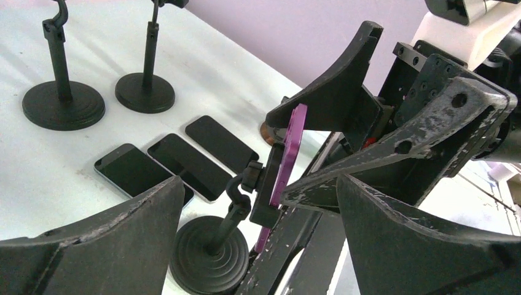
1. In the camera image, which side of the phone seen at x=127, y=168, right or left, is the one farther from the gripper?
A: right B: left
B
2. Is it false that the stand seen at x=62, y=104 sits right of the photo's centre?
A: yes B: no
A
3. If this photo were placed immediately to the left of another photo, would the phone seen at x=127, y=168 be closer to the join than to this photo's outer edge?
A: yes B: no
B
